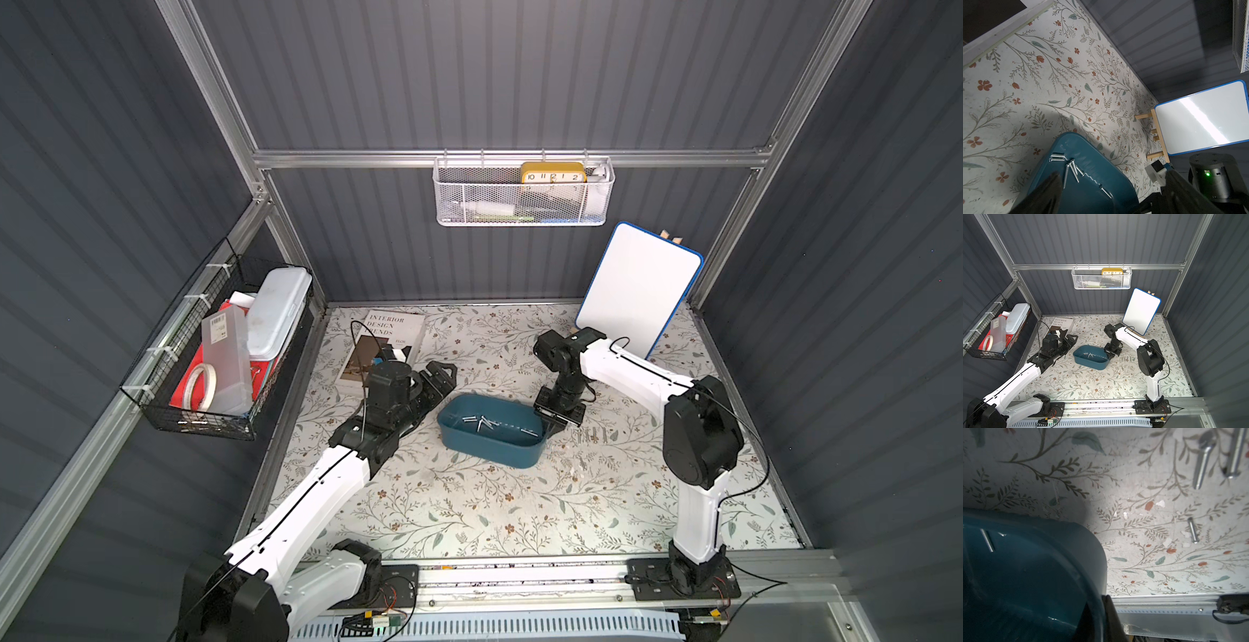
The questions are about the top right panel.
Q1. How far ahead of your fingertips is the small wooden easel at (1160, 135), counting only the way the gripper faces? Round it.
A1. 31 centimetres or so.

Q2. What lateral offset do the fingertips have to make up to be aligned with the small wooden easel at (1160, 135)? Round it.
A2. Maybe 19 centimetres to the right.

